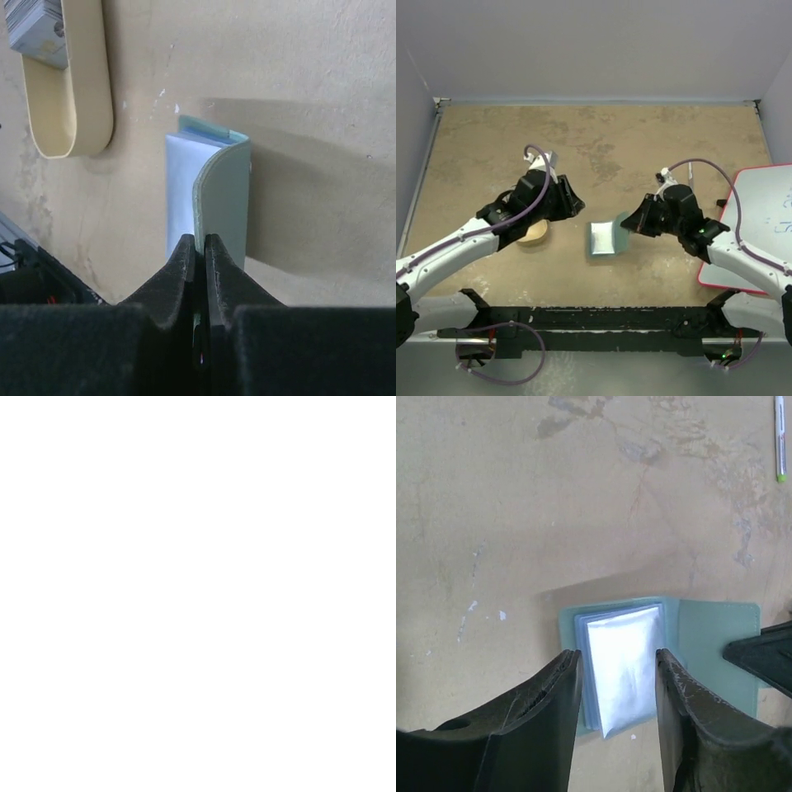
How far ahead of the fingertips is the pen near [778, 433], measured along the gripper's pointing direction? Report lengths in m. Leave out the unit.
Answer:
0.356
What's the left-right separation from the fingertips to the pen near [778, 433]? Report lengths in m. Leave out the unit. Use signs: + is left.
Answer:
-0.181
